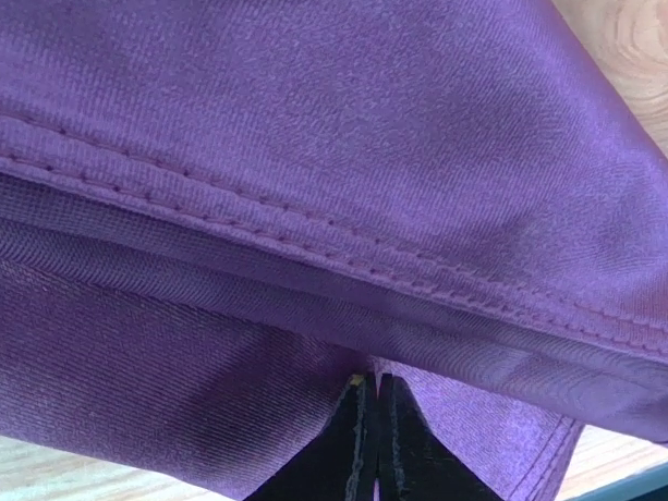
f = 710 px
point (x=9, y=194) camera range: 9 cm
real distance point (x=147, y=476) to point (x=371, y=196): 8 cm
point (x=147, y=476) depth from viewpoint: 14 cm
point (x=318, y=7) depth estimate: 9 cm
distance camera to point (x=371, y=196): 11 cm
